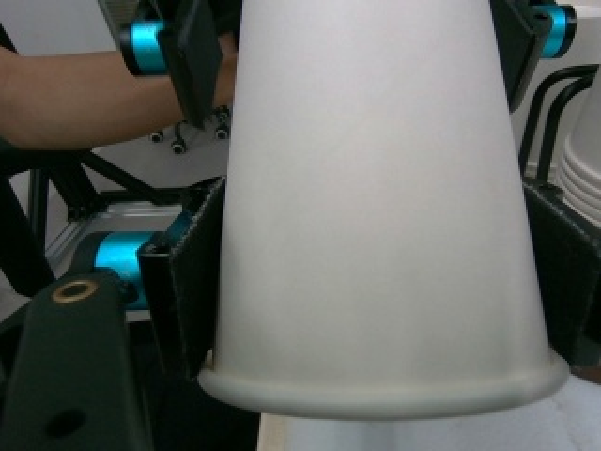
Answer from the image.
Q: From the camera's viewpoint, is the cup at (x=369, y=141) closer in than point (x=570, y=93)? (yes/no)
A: yes
